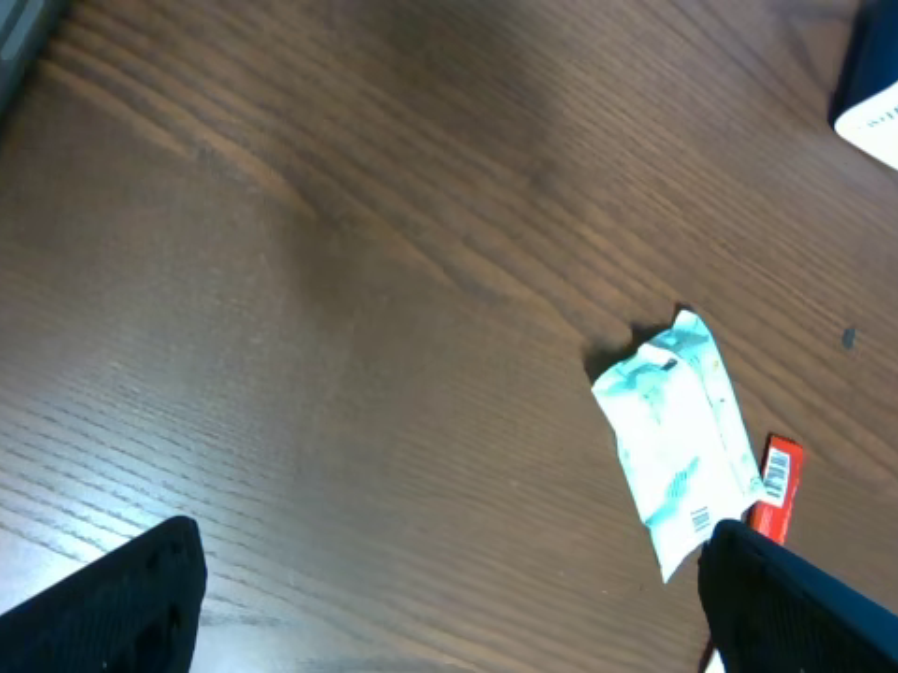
<question>Tell me the sideways distance I'd have to cover to line up with the package @ 665,393. Report lengths in millimeters. A rough figure will do.</question>
<answer>right: 114 millimetres</answer>
<question>What's the distance between the gripper's fingertips and the red packet @ 786,455? Report lengths in millimeters. A rough figure will do.</question>
<answer>355 millimetres</answer>
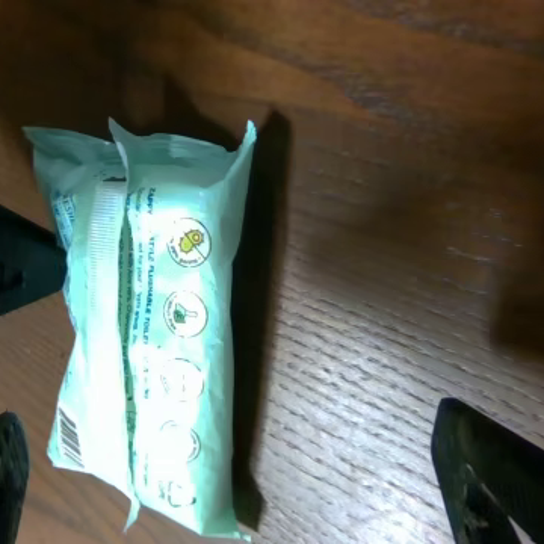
<question>Tell me the sideways distance I'd have to cover to line up with the green pouch @ 144,194. Report lengths in millimeters. A rough figure will do.</question>
<answer>left: 20 millimetres</answer>
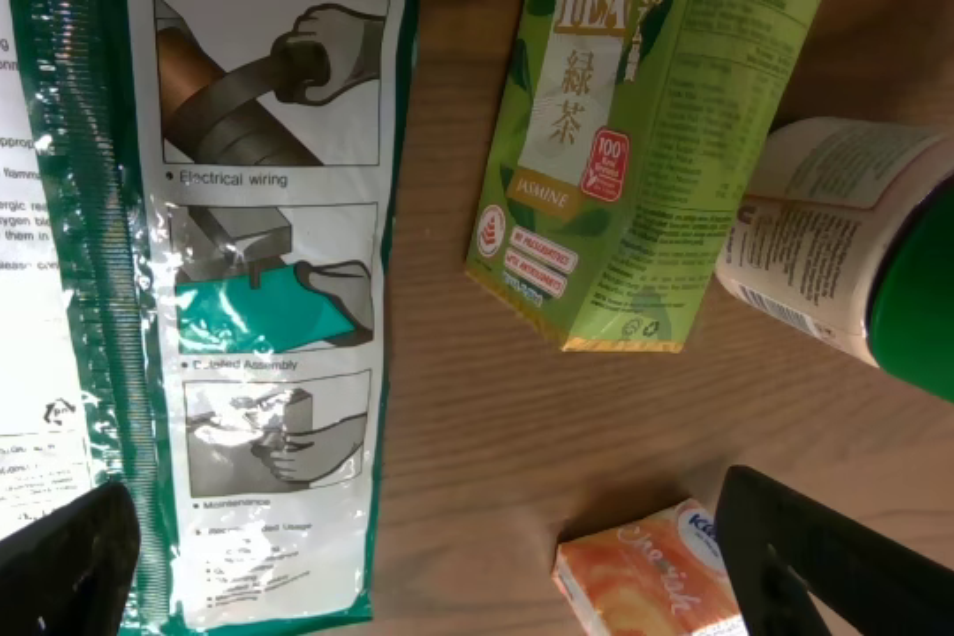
<question>Tell me the sideways distance I'd have to cover to line up with the bottle @ 854,253. Report lengths in millimeters. A rough figure will do.</question>
<answer>right: 114 millimetres</answer>
